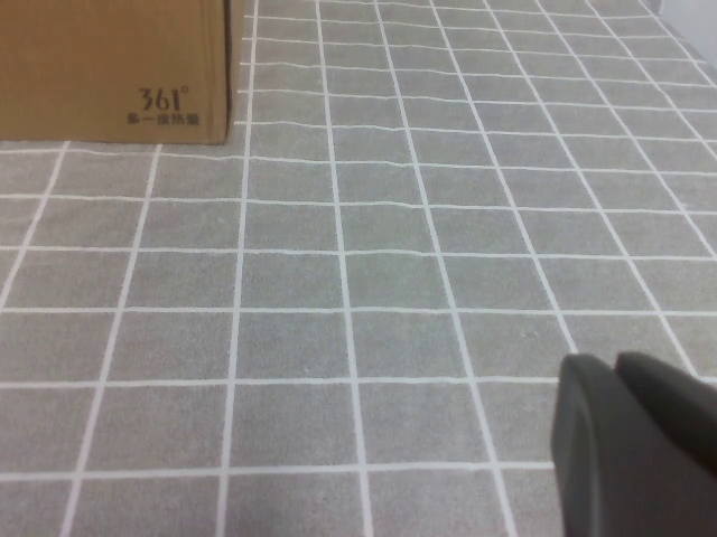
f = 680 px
- distance the point at column 204, row 501 and the point at column 476, row 498
(A) 4 inches
(B) 13 inches
(C) 7 inches
- A
- i need the depth for the point at column 410, row 241
(A) 23 inches
(B) 14 inches
- B
- Range to the point at column 276, row 245?
(A) 60 inches
(B) 29 inches
(C) 14 inches
- C
- Find which of the point at column 204, row 501 and the point at column 385, row 200 lies farther from the camera.
(A) the point at column 385, row 200
(B) the point at column 204, row 501
- A
- What's the range from the camera to the point at column 277, row 260?
(A) 26 inches
(B) 13 inches
- B
- The point at column 280, row 138 vs the point at column 476, row 498: how much deeper into the scene is the first?
(A) 5 inches
(B) 7 inches
- B
